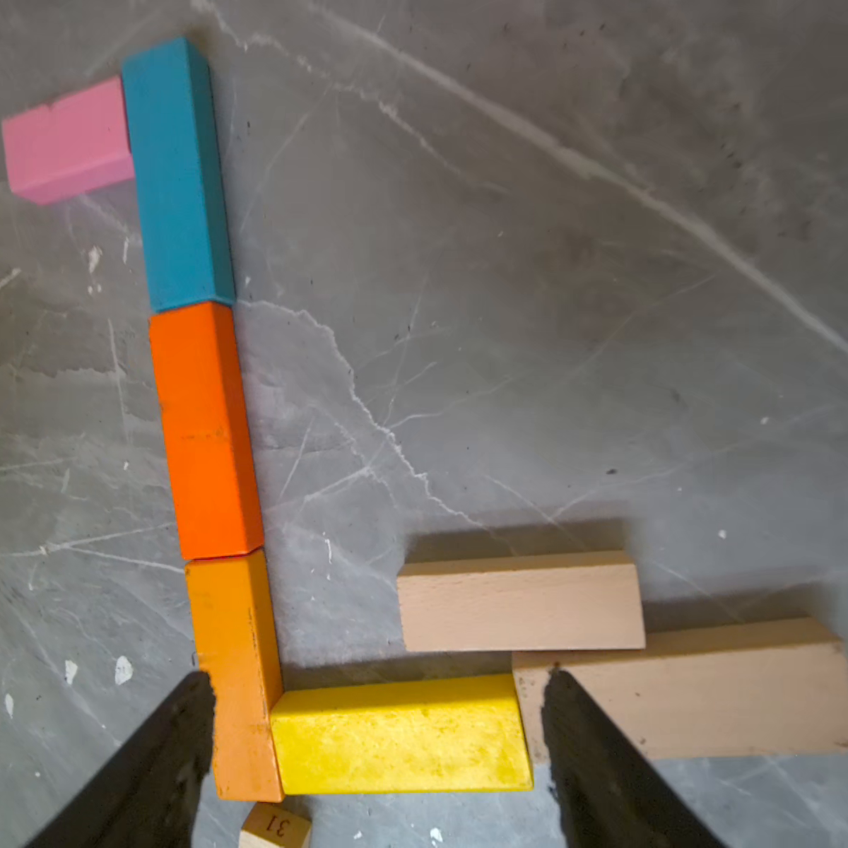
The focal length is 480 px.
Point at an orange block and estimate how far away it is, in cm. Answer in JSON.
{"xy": [195, 355], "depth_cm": 18.2}
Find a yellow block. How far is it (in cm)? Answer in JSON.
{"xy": [431, 734], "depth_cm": 16.4}
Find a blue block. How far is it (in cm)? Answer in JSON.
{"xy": [167, 83], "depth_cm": 18.0}
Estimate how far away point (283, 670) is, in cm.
19.4
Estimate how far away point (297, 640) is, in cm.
19.2
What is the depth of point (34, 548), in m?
0.23
